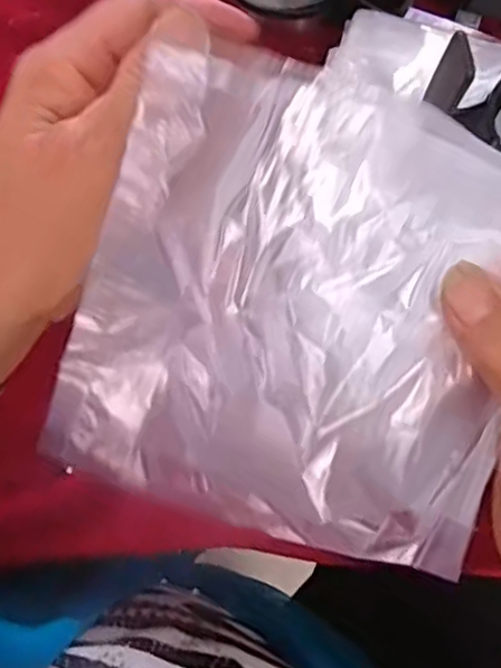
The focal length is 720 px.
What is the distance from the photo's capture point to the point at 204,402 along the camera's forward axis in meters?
0.250

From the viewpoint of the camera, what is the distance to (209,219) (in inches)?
8.70

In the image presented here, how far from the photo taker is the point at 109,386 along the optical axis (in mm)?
248

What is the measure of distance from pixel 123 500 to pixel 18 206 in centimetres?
14.6

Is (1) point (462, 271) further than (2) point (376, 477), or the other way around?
(2) point (376, 477)

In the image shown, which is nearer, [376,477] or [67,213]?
[67,213]

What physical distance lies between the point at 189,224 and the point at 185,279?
0.019m

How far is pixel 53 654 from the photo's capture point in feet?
0.946

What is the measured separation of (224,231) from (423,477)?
0.108m

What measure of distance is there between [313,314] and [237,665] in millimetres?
165

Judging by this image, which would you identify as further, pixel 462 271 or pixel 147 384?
pixel 147 384

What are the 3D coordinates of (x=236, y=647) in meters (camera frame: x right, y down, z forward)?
(-0.006, 0.133, 0.336)

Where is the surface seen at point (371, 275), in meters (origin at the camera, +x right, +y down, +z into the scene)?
(0.040, -0.020, 0.238)

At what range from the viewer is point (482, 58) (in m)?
0.344

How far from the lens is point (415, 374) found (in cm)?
23.4

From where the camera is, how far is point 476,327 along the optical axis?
0.226m

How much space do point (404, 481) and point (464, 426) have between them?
2.7cm

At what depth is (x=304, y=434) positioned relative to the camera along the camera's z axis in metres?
0.233

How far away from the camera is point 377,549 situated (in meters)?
0.263

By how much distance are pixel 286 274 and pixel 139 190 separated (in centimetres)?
5.9

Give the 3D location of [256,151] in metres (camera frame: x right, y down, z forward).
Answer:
(0.002, -0.059, 0.224)
